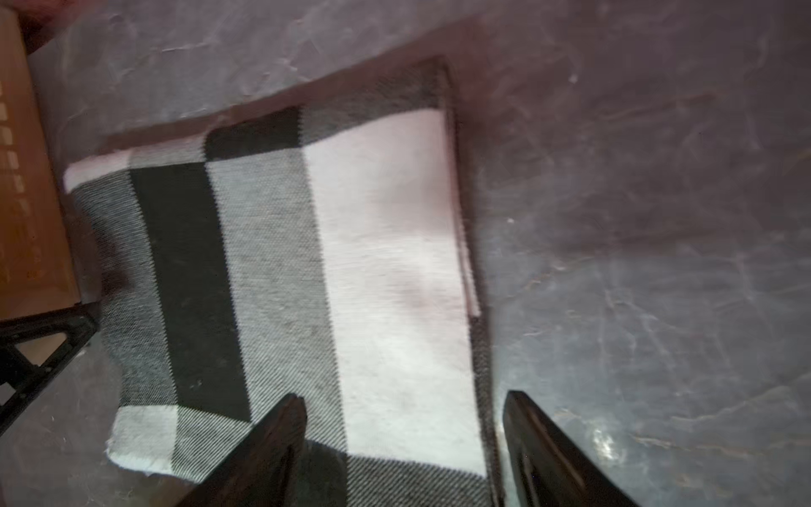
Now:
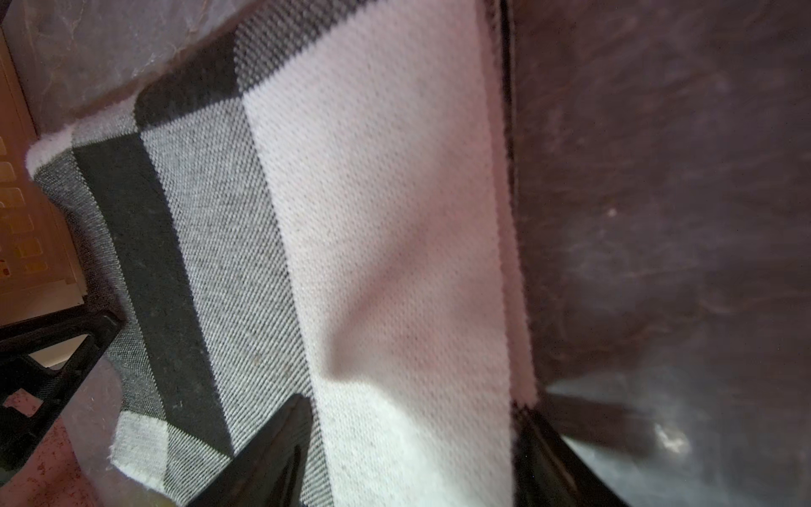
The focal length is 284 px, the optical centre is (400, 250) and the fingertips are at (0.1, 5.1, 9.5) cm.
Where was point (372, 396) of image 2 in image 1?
[379, 339]
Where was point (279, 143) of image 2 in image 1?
[326, 176]
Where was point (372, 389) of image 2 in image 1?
[377, 333]
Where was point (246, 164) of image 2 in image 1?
[297, 188]
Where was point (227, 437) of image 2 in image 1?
[245, 403]
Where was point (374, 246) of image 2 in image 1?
[385, 238]
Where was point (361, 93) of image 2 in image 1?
[384, 154]
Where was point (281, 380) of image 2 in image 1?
[307, 339]
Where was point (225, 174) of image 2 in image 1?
[278, 194]
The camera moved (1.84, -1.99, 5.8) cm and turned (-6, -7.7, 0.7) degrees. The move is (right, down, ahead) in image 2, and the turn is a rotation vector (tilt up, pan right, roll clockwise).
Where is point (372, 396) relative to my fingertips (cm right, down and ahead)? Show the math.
Match in image 1: (379, 339)
Lens distortion: small
Corrected for the turn = (379, 339) rotated by (6, 7.7, -0.7) degrees = (418, 307)
Shift in y = 307 - 396 = -89 px
Pixels from centre = 307 - 250 = 57 px
Depth = (focal length * move down - pixels from centre * move ahead) / shift = (284 * (-1.99) - 57 * 5.8) / (-89) = (-565.16 - 330.6) / (-89) = -895.76 / (-89) = 10.1 cm
Right of the camera: about -1.0 cm
Down from the camera: about 4.8 cm
From the fingertips = (right, down, depth) - fingertips = (-1.0, 4.8, 10.1) - (0.1, 5.1, 9.5) = (-1.1, -0.3, 0.6) cm
If I closed now, would that point be between the fingertips? maybe
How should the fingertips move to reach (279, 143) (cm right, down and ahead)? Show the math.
Match in image 1: (326, 176)
Lens distortion: small
Corrected for the turn = (326, 176) rotated by (6, 7.7, -0.7) degrees = (363, 146)
Shift in x = 363 - 279 = 84 px
Pixels from centre = 363 - 400 = -37 px
Depth = (focal length * move right - pixels from centre * move ahead) / shift = (284 * 1.84 - (-37) * 5.8) / 84 = (522.56 - (-214.6)) / 84 = 737.16 / 84 = 8.8 cm
Right of the camera: about -3.7 cm
Down from the camera: about -3.1 cm
From the fingertips = (right, down, depth) - fingertips = (-3.7, -3.1, 8.8) - (0.1, 5.1, 9.5) = (-3.8, -8.2, -0.7) cm
If I closed now, would that point be between the fingertips? no
